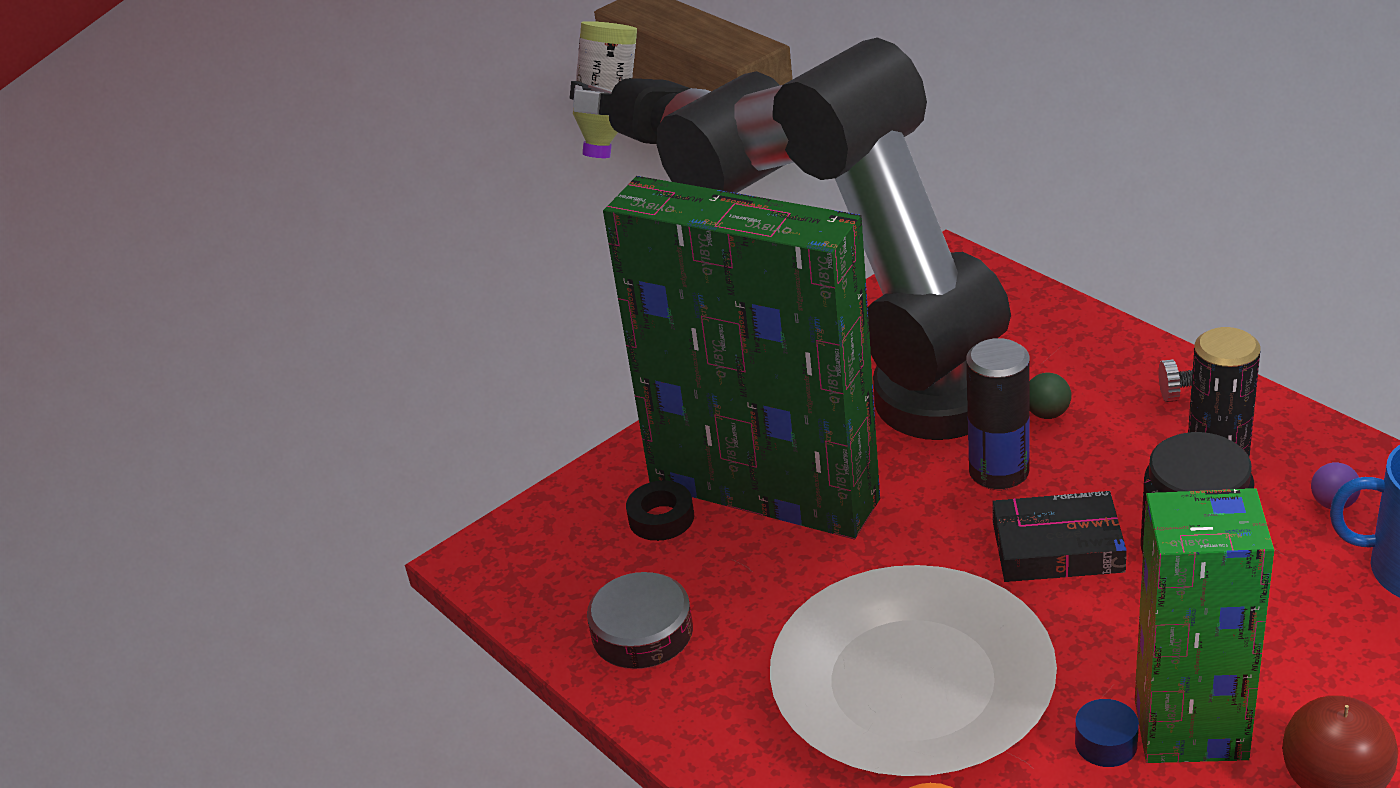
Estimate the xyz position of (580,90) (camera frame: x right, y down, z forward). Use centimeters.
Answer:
(-11.9, -30.2, 174.8)

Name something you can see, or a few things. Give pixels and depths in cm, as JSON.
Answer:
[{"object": "ball", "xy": [1332, 482], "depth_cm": 146.5}]

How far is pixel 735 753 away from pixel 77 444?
1.864 metres

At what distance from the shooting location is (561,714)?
1.436 metres

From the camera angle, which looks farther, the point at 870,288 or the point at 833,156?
the point at 870,288

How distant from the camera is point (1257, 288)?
2.855 metres

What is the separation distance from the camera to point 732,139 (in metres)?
1.576

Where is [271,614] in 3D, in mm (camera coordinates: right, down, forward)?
(-611, 315, 2507)

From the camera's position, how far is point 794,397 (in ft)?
4.775

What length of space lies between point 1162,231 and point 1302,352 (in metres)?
0.395

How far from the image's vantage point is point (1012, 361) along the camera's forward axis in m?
1.481

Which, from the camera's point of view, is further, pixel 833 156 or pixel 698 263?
pixel 833 156

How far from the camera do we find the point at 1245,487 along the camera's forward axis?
4.565 ft

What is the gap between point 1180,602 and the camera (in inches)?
47.12

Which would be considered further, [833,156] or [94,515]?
[94,515]

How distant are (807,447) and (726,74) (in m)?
1.805

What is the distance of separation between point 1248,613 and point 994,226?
76.47 inches

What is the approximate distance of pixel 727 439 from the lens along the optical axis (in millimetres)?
1525
